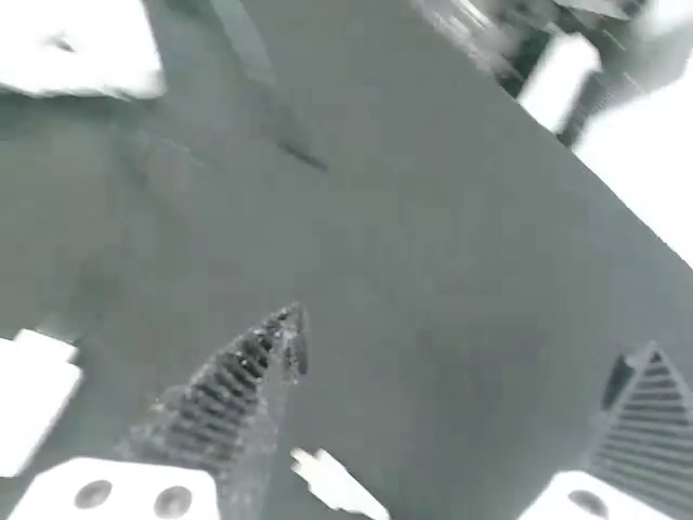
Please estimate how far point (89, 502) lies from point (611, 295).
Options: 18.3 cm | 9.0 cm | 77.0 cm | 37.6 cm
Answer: 37.6 cm
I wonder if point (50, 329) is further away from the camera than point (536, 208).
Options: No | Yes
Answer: No
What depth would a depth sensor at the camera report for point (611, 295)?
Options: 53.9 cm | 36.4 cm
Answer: 36.4 cm
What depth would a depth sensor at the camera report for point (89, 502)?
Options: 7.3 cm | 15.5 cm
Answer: 7.3 cm
